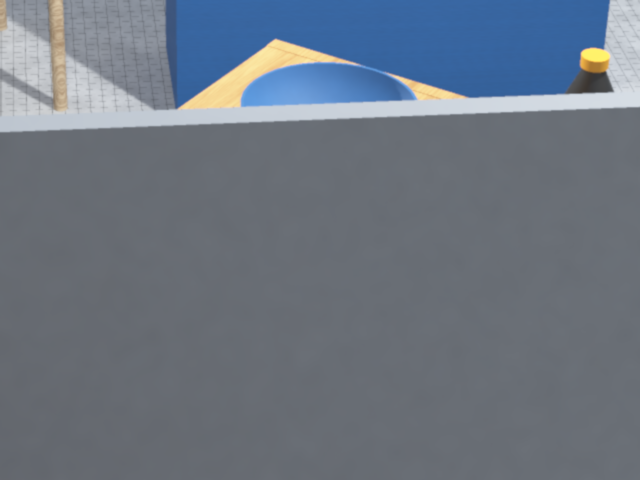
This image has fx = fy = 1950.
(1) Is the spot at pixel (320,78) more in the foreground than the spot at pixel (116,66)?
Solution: yes
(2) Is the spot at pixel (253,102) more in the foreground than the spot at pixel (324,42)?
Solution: yes
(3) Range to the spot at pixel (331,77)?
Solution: 1.87 metres
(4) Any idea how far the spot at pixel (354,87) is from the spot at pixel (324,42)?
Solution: 1.90 metres
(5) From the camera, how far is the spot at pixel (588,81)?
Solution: 2.07 metres
